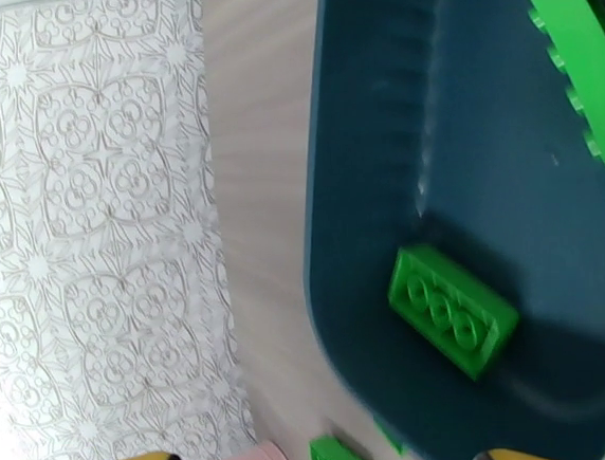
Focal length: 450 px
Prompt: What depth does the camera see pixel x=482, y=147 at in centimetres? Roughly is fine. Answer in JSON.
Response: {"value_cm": 19}

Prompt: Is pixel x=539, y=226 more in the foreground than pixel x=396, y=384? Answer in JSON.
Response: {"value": true}

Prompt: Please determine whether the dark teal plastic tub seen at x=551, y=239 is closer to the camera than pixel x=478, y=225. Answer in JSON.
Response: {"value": true}

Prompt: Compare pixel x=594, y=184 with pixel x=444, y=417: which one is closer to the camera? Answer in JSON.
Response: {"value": "pixel x=594, y=184"}

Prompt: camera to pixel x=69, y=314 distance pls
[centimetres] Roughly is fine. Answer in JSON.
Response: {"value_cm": 48}

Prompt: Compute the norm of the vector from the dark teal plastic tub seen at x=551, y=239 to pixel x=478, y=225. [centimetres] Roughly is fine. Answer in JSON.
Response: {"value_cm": 4}

